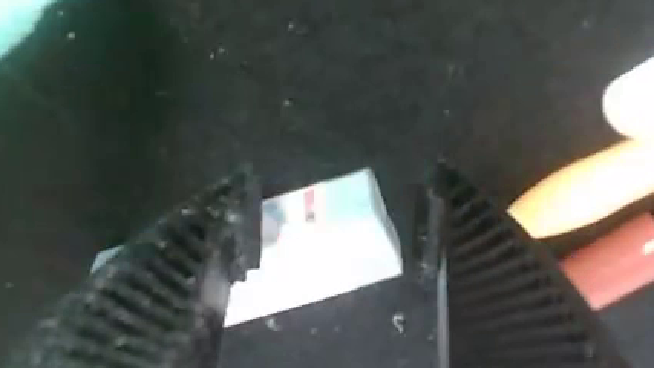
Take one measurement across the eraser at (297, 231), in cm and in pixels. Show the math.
Physical size ≈ 2.4 cm
Edge pixels: (286, 193), (317, 300)
Apparent size = √((317 - 286)² + (300 - 193)²) = 111 px
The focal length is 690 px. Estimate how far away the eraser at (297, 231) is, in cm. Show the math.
Depth = focal length × physical size / apparent size = 690 × 2.4 / 111 = 14.9 cm
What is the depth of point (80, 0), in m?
0.126
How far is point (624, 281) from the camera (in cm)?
13.7
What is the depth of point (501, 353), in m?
0.087
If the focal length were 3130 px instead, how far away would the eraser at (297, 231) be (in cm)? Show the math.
Depth = focal length × physical size / apparent size = 3130 × 2.4 / 111 = 67.7 cm
